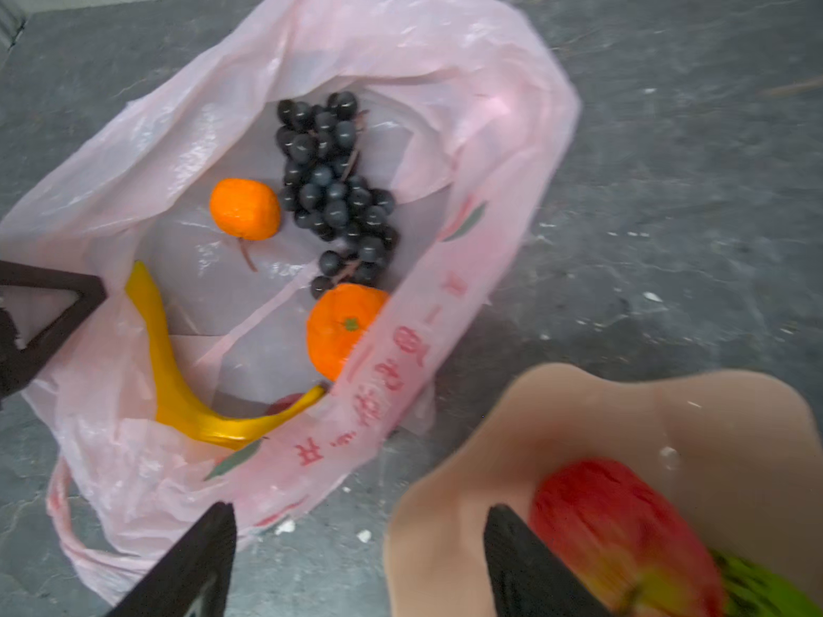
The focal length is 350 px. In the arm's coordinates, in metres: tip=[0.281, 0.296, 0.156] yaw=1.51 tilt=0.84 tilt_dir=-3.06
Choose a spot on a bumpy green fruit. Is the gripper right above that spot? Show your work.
Bumpy green fruit: pixel (775, 603)
Spot straight below the gripper: (393, 485)
Error right in the image ≈ 0.157 m
Error up in the image ≈ -0.038 m
Image right, in the arm's axes = (cos(yaw), sin(yaw)) = (cos(1.51), sin(1.51)) = (0.061, 0.998)
Image up, in the arm's axes = (-sin(yaw), cos(yaw)) = (-0.998, 0.061)
Move = error right * image right + error up * image up = 0.157 * (0.061, 0.998) + (-0.038) * (-0.998, 0.061) = (0.048, 0.154) m
New position = tip + move = (0.281, 0.296) + (0.048, 0.154) = (0.329, 0.450) m
Length of the move = sqrt(0.048^2 + 0.154^2) = 0.161 m
Lined up (within 0.02 m)? 0.161 >= 0.02, so no
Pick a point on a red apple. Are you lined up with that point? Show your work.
Red apple: pixel (617, 537)
Spot straight below the gripper: (393, 485)
Error right in the image ≈ 0.094 m
Error up in the image ≈ -0.013 m
Image right, in the arm's axes = (cos(yaw), sin(yaw)) = (cos(1.51), sin(1.51)) = (0.061, 0.998)
Image up, in the arm's axes = (-sin(yaw), cos(yaw)) = (-0.998, 0.061)
Move = error right * image right + error up * image up = 0.094 * (0.061, 0.998) + (-0.013) * (-0.998, 0.061) = (0.019, 0.093) m
New position = tip + move = (0.281, 0.296) + (0.019, 0.093) = (0.300, 0.389) m
Length of the move = sqrt(0.019^2 + 0.093^2) = 0.095 m
Lined up (within 0.02 m)? 0.095 >= 0.02, so no
